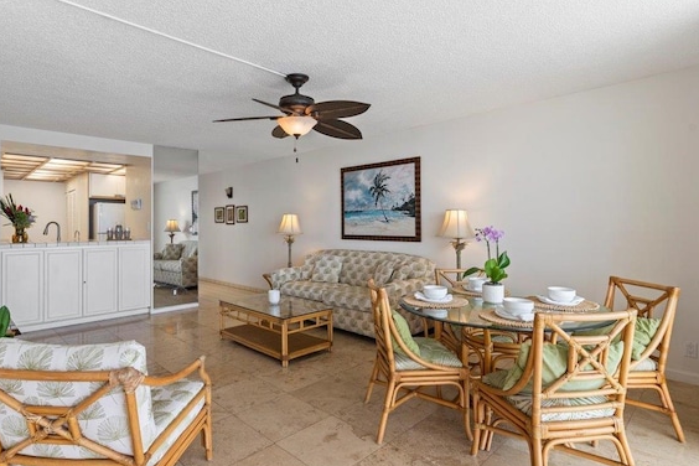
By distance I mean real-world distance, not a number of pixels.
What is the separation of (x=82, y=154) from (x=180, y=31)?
3.85m

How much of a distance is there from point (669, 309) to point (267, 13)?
270 centimetres

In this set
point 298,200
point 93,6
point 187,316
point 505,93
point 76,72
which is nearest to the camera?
point 93,6

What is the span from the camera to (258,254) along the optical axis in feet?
23.7

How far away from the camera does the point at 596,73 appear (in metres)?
3.17

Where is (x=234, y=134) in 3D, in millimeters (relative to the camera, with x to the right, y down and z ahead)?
(-1531, -1309, 4988)

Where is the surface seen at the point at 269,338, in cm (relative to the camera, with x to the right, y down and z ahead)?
(-83, 109, 391)

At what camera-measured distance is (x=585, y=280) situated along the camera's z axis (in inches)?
144

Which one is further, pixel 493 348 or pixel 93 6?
pixel 493 348

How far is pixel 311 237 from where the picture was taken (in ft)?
20.5

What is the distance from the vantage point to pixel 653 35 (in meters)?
2.56

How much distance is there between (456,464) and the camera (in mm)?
2077

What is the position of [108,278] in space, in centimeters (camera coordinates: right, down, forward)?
(-333, 62, 513)

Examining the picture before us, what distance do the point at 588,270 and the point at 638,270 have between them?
371mm

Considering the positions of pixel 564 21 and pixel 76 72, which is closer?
pixel 564 21

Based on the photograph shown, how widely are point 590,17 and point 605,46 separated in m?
0.51

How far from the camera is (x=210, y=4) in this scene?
203cm

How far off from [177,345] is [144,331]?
34.0 inches

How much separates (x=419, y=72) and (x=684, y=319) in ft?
9.47

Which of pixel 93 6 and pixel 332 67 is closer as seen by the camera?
pixel 93 6

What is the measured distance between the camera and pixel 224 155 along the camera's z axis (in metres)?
6.47

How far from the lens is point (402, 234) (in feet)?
16.5

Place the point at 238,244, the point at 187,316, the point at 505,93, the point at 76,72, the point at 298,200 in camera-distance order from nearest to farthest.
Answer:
1. the point at 76,72
2. the point at 505,93
3. the point at 187,316
4. the point at 298,200
5. the point at 238,244
